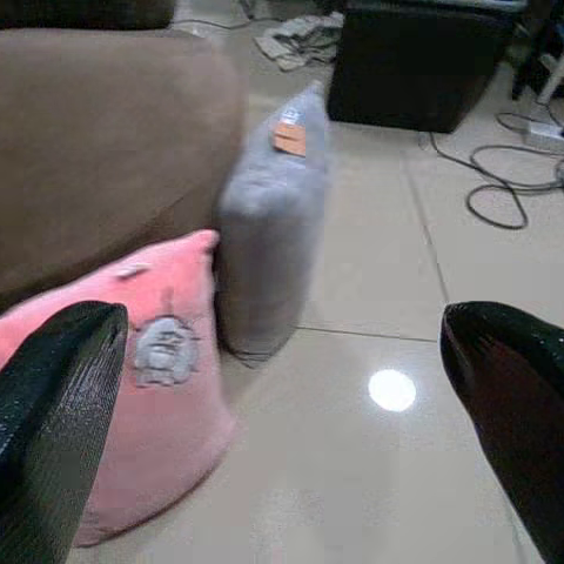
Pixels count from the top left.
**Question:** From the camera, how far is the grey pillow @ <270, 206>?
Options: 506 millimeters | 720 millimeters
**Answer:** 506 millimeters

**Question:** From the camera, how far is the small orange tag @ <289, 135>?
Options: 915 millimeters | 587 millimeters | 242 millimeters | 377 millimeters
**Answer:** 587 millimeters

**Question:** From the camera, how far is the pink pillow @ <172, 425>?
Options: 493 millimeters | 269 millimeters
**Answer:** 493 millimeters

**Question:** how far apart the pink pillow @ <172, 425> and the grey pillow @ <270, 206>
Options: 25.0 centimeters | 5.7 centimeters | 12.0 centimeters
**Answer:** 25.0 centimeters

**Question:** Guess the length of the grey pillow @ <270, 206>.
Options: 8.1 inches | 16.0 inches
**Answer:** 16.0 inches

